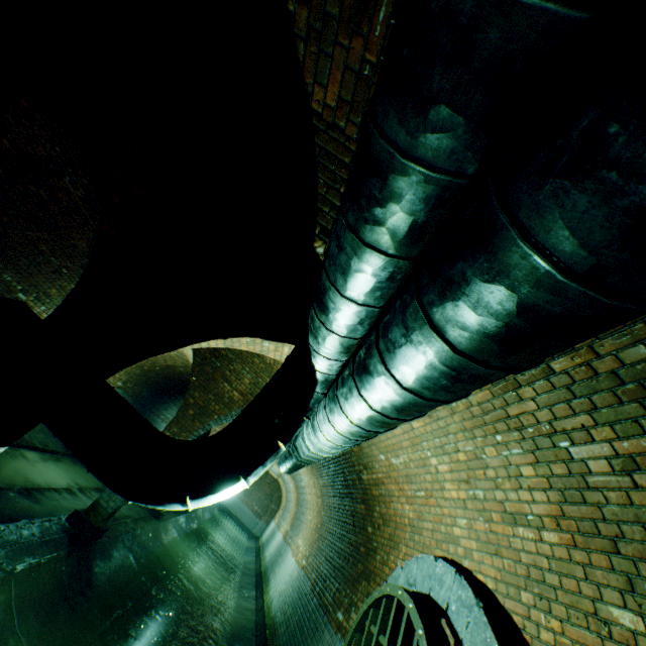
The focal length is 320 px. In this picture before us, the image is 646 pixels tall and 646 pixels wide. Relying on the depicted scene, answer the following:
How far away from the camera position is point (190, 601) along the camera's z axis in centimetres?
885

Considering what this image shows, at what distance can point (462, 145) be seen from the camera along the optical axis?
1122 millimetres

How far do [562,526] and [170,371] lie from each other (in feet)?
49.6

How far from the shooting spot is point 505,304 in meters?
0.96

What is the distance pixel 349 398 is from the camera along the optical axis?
2.34m

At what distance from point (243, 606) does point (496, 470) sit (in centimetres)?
1211

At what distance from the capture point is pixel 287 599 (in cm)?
927

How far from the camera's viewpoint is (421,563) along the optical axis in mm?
3910

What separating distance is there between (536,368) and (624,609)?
148cm

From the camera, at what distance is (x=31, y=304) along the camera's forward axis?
25.5ft

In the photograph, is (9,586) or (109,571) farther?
(109,571)

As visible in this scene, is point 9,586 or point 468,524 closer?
point 468,524

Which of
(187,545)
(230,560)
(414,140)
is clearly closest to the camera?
(414,140)

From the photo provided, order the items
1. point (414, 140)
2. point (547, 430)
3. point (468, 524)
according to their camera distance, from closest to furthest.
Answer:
point (414, 140), point (547, 430), point (468, 524)

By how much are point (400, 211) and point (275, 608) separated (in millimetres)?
12382

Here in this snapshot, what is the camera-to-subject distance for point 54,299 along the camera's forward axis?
812 centimetres

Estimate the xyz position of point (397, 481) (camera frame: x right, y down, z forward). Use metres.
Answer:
(1.16, 2.48, 5.04)

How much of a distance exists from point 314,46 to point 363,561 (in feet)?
24.7

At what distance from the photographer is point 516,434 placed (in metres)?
2.63

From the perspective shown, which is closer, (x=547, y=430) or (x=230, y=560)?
(x=547, y=430)

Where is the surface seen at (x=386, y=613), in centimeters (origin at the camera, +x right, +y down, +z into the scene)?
(73, 334, 372)

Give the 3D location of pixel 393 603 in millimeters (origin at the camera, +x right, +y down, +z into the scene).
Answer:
(820, 3274, 3775)

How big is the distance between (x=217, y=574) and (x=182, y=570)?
3.21m
